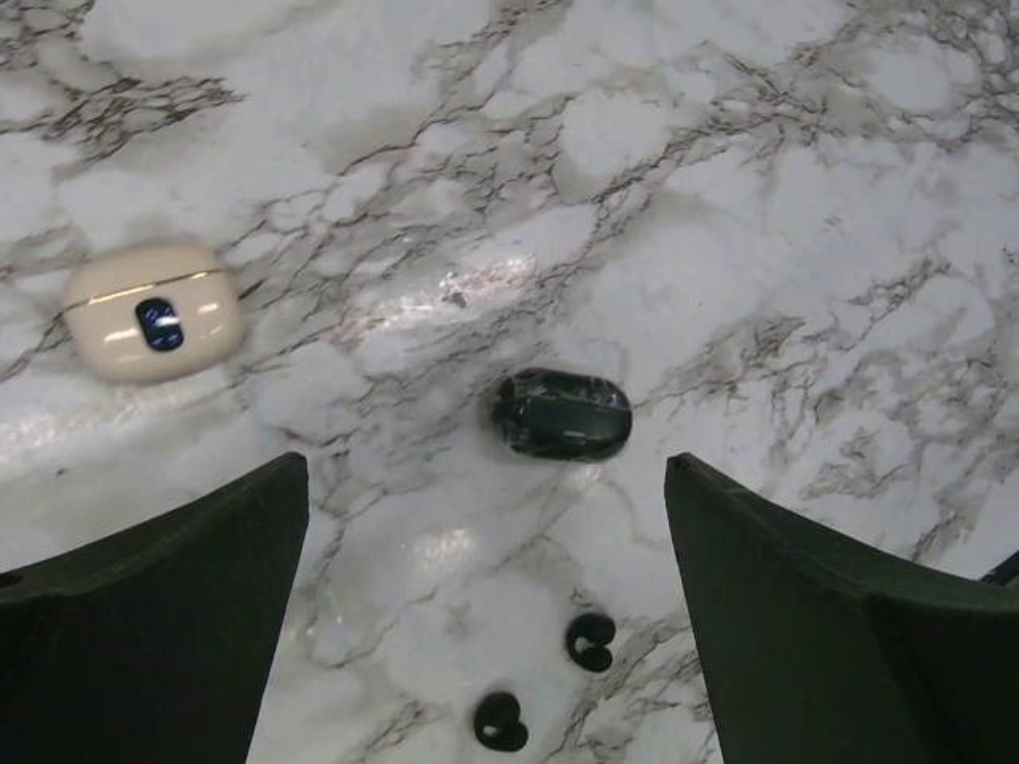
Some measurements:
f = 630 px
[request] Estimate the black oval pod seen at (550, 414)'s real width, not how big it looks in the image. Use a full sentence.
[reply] The estimated width of the black oval pod seen at (550, 414) is 3.8 cm.
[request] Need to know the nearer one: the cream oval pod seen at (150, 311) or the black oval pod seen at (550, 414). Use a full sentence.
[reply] Looking at the cream oval pod seen at (150, 311) and the black oval pod seen at (550, 414), the camera sits closer to the cream oval pod.
